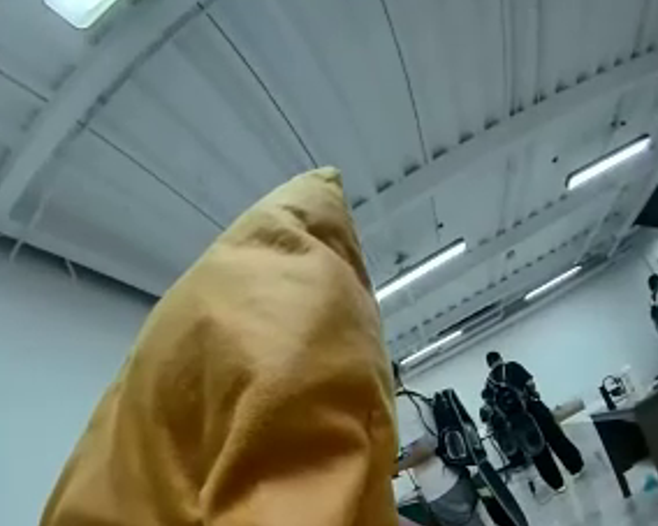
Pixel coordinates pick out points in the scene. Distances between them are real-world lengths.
Measure the straight-line distance from the spot at pixel 554,327 to the spot at pixel 487,218. A rough figure will do. Answer in a sentence.
Answer:
The spot at pixel 554,327 and the spot at pixel 487,218 sit about 3.0m from each other.
How much farther into the scene does the spot at pixel 422,249 lie than the spot at pixel 209,154? A rough figure will do. Answer in a sentence.
Answer:
Seen from the camera, the spot at pixel 422,249 lies further off than the spot at pixel 209,154 by about 2.0m.
Estimate the true distance between the spot at pixel 209,154 and the spot at pixel 49,172. A rough figure will do. Answer in a sentence.
Answer:
The actual distance between the spot at pixel 209,154 and the spot at pixel 49,172 is close to 0.9m.
Is the gap between the camera and the spot at pixel 49,172 smaller than 3m? Write 1 for yes and 0 for no.
Answer:
1
Does the spot at pixel 554,327 lie beyond 10m of the camera? Write 1 for yes and 0 for no.
Answer:
0
how much further back is the spot at pixel 450,330 compared to the spot at pixel 487,218
A rough figure will do. Answer in a sentence.
Answer:
Seen from the camera, the spot at pixel 450,330 lies further off than the spot at pixel 487,218 by about 1.4m.
From where this photo was taken, how far away is the spot at pixel 404,119? A rough figure will do. Answer in a sentence.
Answer:
The distance between the camera and the spot at pixel 404,119 comes out to 2.5m.
